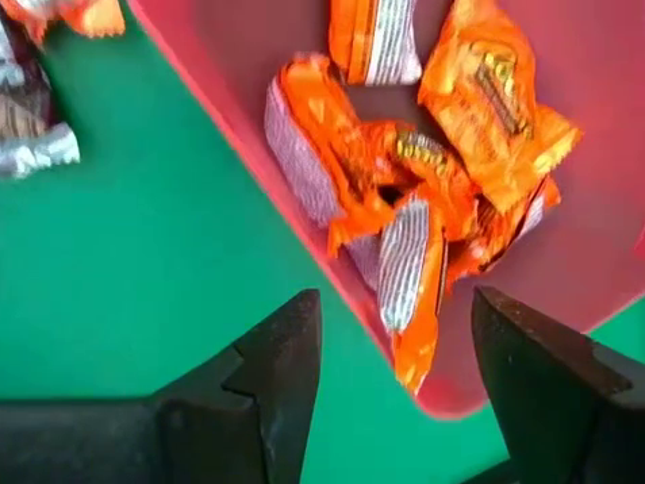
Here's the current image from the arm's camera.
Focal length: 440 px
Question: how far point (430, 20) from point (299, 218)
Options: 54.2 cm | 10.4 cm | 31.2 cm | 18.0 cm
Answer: 10.4 cm

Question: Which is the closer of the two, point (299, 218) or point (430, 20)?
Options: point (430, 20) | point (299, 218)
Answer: point (299, 218)

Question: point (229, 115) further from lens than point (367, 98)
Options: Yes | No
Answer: No

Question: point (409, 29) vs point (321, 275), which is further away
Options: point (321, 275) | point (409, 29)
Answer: point (321, 275)

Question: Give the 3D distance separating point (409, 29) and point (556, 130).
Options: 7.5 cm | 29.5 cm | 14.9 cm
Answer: 7.5 cm

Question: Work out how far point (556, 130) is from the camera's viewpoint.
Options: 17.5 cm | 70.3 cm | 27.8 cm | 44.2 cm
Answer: 17.5 cm

